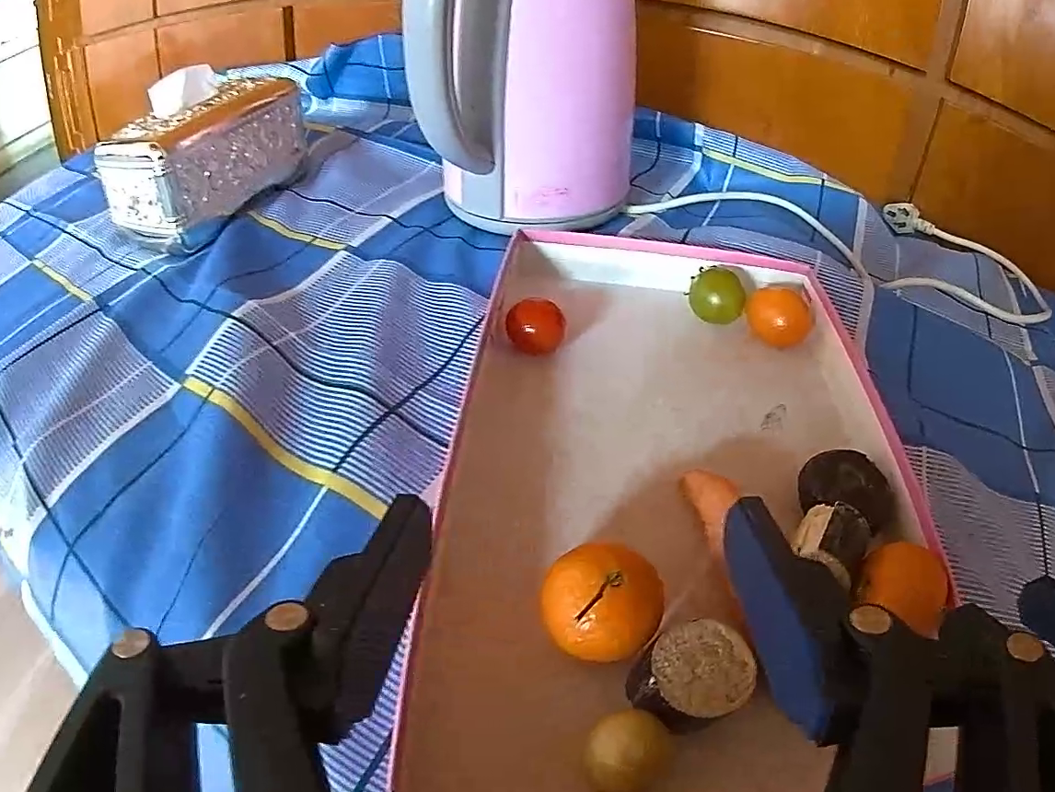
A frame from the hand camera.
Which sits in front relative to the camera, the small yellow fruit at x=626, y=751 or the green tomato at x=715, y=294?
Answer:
the small yellow fruit
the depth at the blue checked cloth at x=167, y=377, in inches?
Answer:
10.2 inches
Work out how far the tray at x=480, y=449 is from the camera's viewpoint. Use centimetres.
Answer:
23.3 centimetres
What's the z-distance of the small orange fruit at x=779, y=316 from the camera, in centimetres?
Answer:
30.4 centimetres
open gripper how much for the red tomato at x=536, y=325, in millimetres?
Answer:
32 millimetres
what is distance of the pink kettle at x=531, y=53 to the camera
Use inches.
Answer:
12.3 inches
